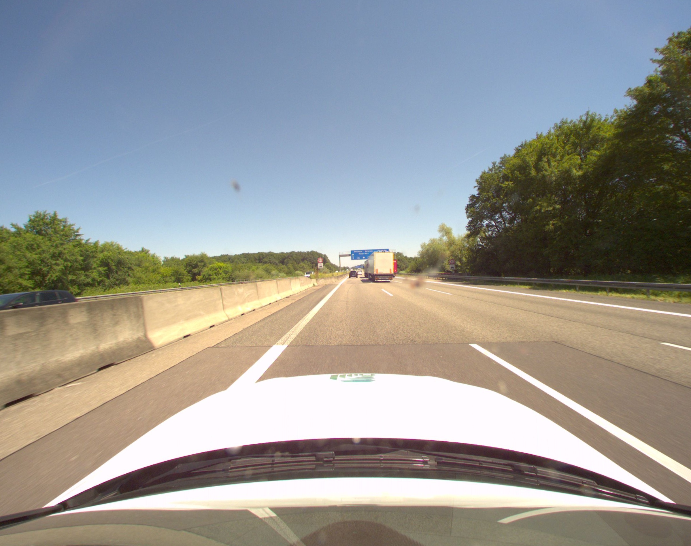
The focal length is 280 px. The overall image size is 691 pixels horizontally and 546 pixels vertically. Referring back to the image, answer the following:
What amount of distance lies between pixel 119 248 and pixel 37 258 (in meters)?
13.6

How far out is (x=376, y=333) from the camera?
691 centimetres

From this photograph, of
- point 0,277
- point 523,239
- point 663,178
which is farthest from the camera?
point 0,277

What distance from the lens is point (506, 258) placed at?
3327 centimetres

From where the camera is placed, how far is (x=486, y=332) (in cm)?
675

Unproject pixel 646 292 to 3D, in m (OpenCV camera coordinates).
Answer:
(15.69, 1.01, 14.33)

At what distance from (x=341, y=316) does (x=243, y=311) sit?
3.89 meters

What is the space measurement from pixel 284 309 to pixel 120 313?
259 inches

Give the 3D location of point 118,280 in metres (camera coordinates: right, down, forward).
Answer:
(-39.01, 1.31, 48.78)

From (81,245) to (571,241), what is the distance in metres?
66.5

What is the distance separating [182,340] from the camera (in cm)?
675

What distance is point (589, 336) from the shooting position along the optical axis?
609 centimetres

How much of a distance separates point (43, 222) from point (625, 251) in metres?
68.2

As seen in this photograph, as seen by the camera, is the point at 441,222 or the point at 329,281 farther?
the point at 441,222

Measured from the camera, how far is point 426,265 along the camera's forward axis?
66.9m

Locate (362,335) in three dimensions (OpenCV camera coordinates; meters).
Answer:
(0.41, 1.49, 6.75)

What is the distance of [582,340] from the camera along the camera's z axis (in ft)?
18.8

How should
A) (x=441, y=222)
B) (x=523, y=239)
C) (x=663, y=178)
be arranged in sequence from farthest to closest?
(x=441, y=222) → (x=523, y=239) → (x=663, y=178)

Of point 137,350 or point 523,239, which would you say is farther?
point 523,239

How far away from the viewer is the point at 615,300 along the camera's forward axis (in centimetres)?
1191

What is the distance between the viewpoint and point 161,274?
4639 cm

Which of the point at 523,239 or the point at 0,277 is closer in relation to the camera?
the point at 523,239

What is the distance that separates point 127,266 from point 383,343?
5965 cm
